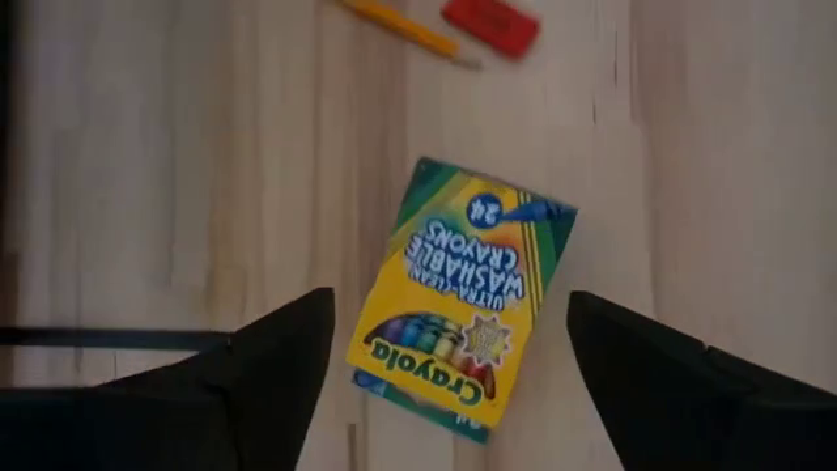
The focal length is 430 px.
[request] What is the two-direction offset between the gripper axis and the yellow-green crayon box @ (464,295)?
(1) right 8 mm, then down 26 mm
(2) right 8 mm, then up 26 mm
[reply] (1) right 8 mm, then down 26 mm
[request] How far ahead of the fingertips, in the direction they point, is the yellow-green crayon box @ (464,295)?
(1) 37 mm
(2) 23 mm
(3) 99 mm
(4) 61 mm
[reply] (4) 61 mm
